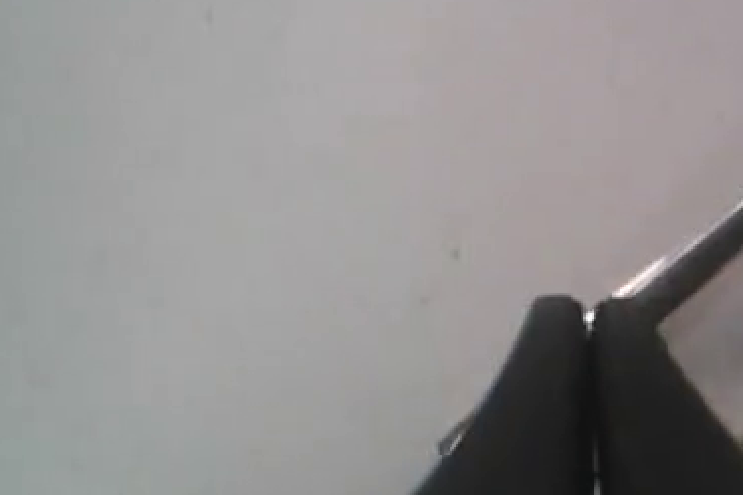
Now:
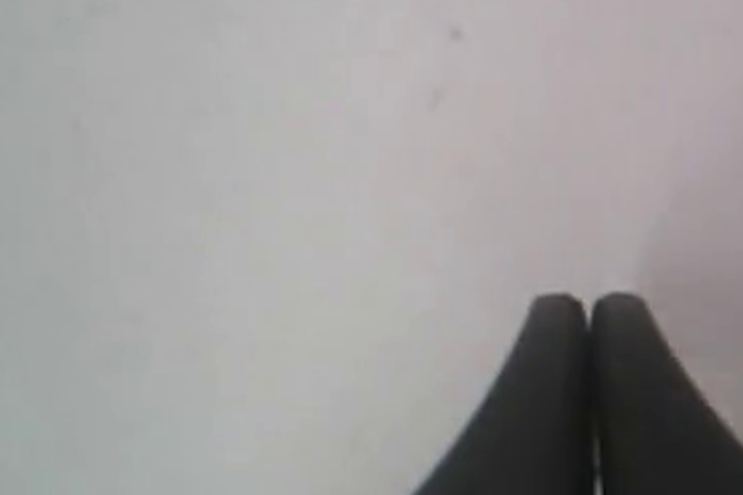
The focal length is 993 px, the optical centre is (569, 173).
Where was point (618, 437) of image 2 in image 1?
on the gripper
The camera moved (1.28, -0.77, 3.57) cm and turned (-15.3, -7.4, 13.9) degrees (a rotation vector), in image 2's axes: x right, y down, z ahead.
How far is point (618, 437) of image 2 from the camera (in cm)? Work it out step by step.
In image 1: it moves with the camera, so can't triangulate
Depth by eye: about 9.5 cm
